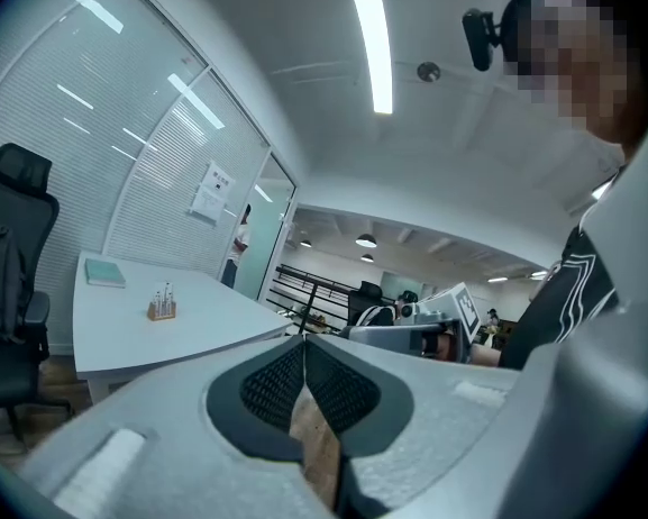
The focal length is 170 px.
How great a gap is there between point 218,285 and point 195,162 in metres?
1.025

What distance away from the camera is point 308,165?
2684 mm

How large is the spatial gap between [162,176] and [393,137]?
319.4 cm

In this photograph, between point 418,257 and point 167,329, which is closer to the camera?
point 167,329

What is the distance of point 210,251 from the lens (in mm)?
1419

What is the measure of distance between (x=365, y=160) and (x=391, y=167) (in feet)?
1.498

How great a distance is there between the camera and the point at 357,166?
261.3cm

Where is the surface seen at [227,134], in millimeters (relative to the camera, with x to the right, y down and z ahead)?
(-871, -1159, 1186)

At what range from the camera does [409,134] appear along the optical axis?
7.261 ft

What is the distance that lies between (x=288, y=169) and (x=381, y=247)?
4354 millimetres

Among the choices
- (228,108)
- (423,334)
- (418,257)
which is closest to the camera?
(423,334)

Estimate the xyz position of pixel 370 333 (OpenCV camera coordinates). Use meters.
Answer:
(0.040, 0.064, 0.140)

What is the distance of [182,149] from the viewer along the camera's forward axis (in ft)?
2.883

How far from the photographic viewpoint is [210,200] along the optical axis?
1261mm

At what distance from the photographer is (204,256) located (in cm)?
137.1

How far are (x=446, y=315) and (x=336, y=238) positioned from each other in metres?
5.538

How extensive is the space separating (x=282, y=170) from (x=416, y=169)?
2.099 metres

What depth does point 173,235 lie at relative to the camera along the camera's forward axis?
1.027 m

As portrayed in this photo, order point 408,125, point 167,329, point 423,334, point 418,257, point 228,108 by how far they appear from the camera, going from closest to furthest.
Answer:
point 423,334 → point 167,329 → point 228,108 → point 408,125 → point 418,257

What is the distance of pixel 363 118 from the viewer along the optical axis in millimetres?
2099

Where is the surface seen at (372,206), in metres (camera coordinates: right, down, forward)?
(0.728, -0.791, 2.433)

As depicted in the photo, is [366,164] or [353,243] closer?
[366,164]

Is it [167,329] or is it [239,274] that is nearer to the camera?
[167,329]
